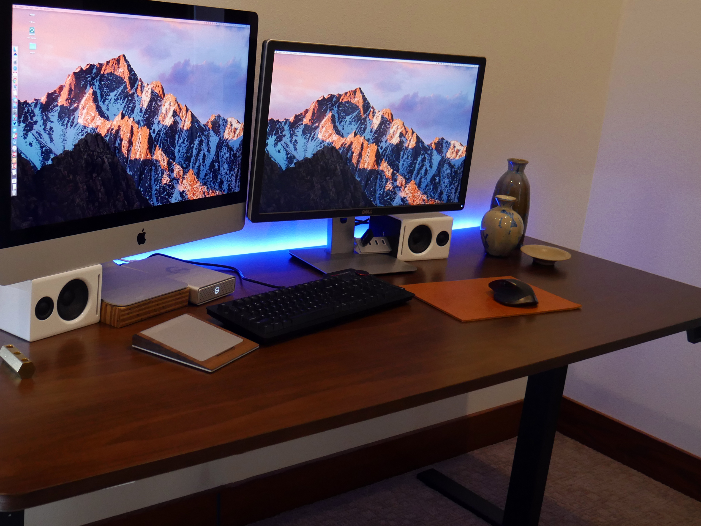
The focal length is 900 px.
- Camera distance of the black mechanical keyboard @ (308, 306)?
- About 169.4 centimetres from the camera.
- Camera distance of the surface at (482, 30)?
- About 245.4 centimetres from the camera.
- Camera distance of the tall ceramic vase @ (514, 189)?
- About 232.4 centimetres from the camera.
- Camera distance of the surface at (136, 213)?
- About 166.4 centimetres from the camera.
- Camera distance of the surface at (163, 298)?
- About 168.4 centimetres from the camera.
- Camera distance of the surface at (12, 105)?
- About 143.5 centimetres from the camera.
